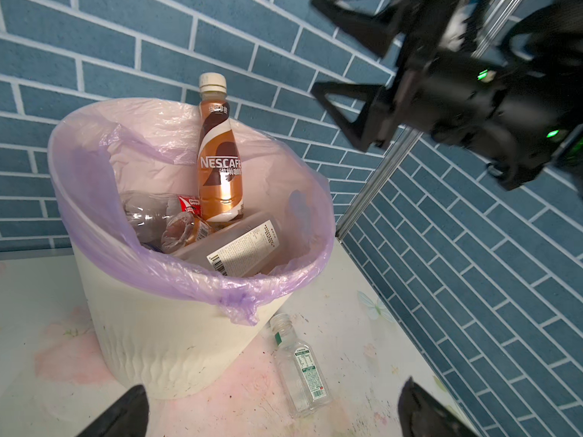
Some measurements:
[request] If a photographer sorted just the brown bottle near <219, 162> and the green-and-white label near <305, 363> into near and far layers, would the brown bottle near <219, 162> go in the background or the foreground?
[reply] the foreground
[request] Scanning this photo from bottom to top, which of the green-and-white label near <305, 363> or the brown bottle near <219, 162> do you reach last?
[reply] the brown bottle
[request] Does a band rising from the image's bottom edge touch the green-and-white label near <305, 363> before it touches the brown bottle near <219, 162>?
[reply] yes
